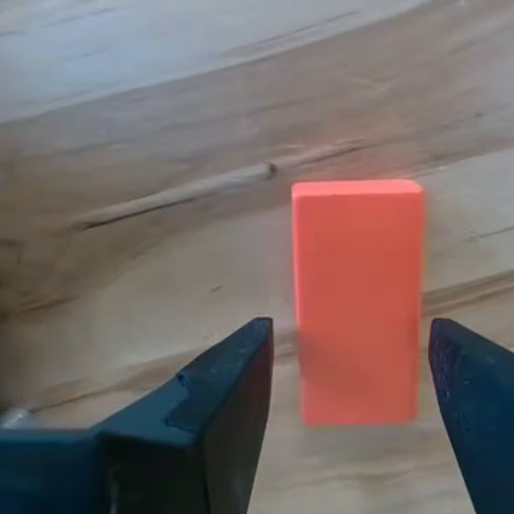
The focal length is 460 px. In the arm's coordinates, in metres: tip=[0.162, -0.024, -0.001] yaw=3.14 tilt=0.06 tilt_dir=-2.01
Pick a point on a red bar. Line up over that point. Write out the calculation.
Red bar: pixel (356, 299)
Where the gripper would land: (359, 342)
Error right in the image ≈ -0.001 m
Error up in the image ≈ 0.011 m
Image right, in the arm's axes = (cos(yaw), sin(yaw)) = (cos(3.14), sin(3.14)) = (-1.000, 0.002)
Image up, in the arm's axes = (-sin(yaw), cos(yaw)) = (-0.002, -1.000)
Move = error right × image right + error up × image up = -0.001 × (-1.000, 0.002) + 0.011 × (-0.002, -1.000) = (0.001, -0.011) m
New position = tip + move = (0.162, -0.024) + (0.001, -0.011) = (0.163, -0.035) m
Distance to move = √(0.001² + (-0.011)²) = 0.011 m
Already lined up (within 0.02 m)? 0.011 < 0.02, so yes
